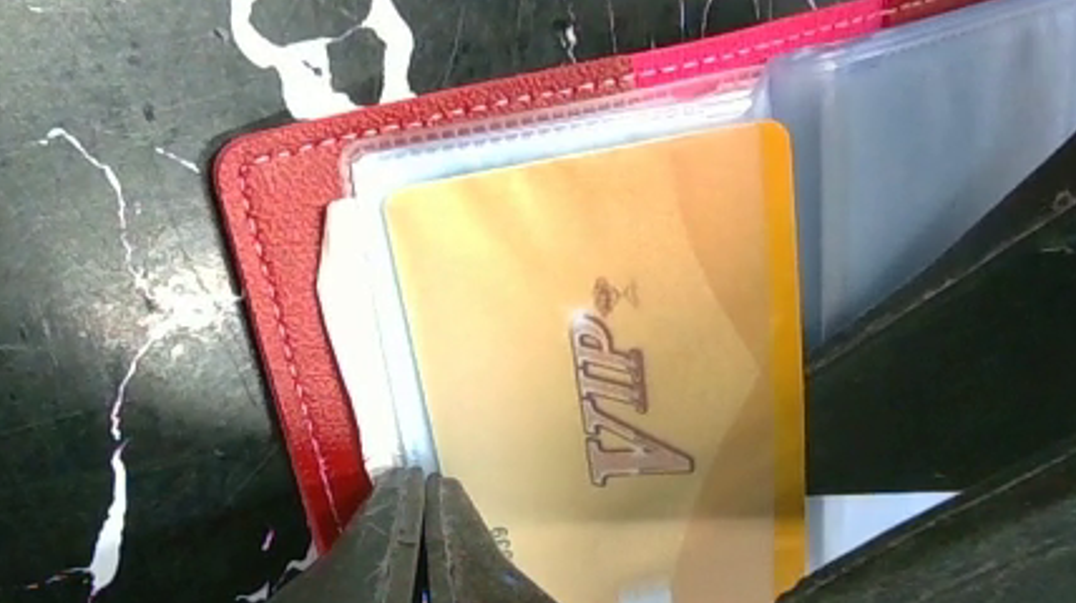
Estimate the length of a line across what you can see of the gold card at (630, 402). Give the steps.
Physical span ≈ 5.4 cm
Endpoints: (435, 439), (801, 371)
Span in pixels = √((801 - 435)² + (439 - 371)²) = 372 px
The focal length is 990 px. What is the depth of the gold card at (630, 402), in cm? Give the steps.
Distance = focal length × physical span / span in pixels = 990 × 5.4 / 372 = 14.4 cm
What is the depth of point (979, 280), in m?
0.133
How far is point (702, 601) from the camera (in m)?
0.157
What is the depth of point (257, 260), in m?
0.130
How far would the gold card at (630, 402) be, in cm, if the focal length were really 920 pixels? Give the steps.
Distance = focal length × physical span / span in pixels = 920 × 5.4 / 372 = 13.4 cm
